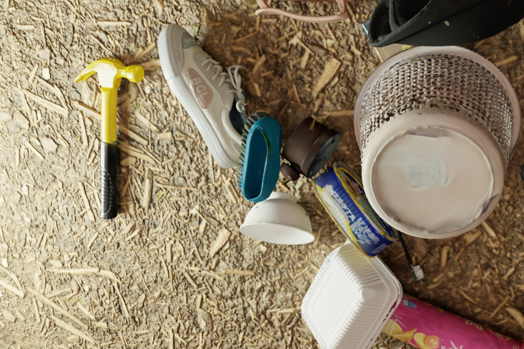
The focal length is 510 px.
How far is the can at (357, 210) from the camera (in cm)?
75.5
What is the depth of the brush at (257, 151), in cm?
74.4
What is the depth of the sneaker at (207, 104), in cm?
78.2
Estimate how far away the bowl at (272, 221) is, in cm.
80.5
